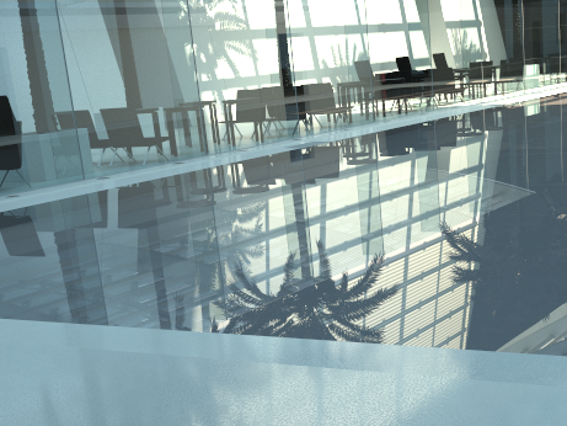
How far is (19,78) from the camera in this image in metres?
14.8

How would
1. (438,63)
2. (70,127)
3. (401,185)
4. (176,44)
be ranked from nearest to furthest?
(401,185)
(70,127)
(176,44)
(438,63)

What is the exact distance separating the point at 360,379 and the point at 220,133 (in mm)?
13824

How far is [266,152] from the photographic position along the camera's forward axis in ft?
59.7

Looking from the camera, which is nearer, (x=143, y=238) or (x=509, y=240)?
(x=509, y=240)

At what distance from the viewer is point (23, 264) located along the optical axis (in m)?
9.18

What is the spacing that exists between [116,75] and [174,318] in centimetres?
1021

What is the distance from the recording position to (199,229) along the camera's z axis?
33.5ft

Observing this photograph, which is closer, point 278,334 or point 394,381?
point 394,381

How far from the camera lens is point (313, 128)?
20764 millimetres

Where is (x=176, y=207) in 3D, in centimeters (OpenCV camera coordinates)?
(-116, -4, 1205)

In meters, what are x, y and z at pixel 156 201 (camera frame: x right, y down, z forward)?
(-1.45, -0.11, 12.79)

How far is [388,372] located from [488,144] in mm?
11660

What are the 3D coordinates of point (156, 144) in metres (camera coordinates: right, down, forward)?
(-1.91, -0.99, 17.04)

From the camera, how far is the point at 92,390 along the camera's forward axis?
5031mm

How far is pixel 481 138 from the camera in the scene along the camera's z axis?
56.8 ft

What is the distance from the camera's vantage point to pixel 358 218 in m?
10.00

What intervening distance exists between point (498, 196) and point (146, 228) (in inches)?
135

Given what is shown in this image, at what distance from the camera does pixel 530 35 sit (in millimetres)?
29961

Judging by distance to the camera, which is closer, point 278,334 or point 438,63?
point 278,334

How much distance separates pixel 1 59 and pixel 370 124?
9.30 metres

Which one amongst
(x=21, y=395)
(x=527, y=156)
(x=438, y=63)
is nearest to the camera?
(x=21, y=395)

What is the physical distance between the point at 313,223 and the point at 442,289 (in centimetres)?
338
